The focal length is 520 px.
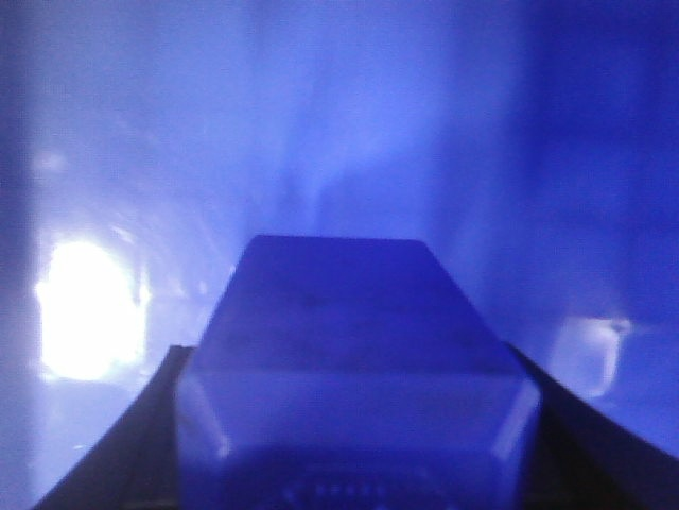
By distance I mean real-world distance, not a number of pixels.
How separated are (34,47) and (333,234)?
10.8 cm

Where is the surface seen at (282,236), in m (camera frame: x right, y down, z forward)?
(-0.017, 0.000, 0.153)

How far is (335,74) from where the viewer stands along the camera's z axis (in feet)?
0.544

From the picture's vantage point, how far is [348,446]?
6.8 cm

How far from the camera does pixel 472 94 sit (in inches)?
6.72

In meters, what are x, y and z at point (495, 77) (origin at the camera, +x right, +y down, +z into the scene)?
(0.051, -0.052, 0.171)

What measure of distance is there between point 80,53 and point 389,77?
9.6 cm

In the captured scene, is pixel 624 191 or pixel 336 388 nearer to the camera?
pixel 336 388

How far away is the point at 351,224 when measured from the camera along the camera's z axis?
0.171 metres

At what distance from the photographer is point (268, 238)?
0.151m

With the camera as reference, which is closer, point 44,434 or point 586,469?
point 586,469

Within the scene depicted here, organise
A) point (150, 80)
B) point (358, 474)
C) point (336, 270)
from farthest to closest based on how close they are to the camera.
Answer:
point (150, 80)
point (336, 270)
point (358, 474)

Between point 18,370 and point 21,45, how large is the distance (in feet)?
0.335

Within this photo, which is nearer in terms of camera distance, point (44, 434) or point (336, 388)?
point (336, 388)

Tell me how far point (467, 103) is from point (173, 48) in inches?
3.72

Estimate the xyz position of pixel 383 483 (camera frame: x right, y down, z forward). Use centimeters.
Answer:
(0.6, 3.2, 6.8)

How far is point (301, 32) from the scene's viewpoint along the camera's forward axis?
16.3 cm

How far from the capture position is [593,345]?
0.180 metres

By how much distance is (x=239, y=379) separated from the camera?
7.0 cm

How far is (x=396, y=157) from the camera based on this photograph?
0.170 m

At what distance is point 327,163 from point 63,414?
4.70 inches

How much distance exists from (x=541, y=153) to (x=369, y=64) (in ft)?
0.211

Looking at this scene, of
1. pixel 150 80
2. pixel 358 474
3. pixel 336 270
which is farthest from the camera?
pixel 150 80
